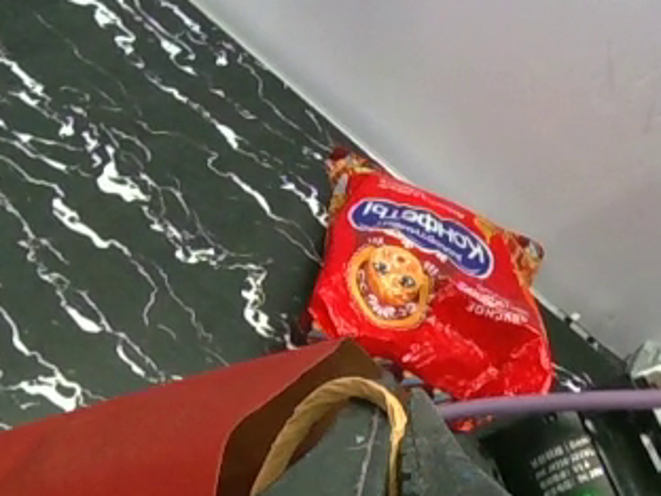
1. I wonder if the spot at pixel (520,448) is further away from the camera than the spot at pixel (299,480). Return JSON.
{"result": true}
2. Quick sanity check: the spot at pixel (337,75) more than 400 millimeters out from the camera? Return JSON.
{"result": true}
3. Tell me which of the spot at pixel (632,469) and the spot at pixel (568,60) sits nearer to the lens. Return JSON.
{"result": "spot at pixel (632,469)"}
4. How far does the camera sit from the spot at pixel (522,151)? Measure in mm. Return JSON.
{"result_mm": 769}
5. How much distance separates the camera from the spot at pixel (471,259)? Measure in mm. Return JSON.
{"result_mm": 655}
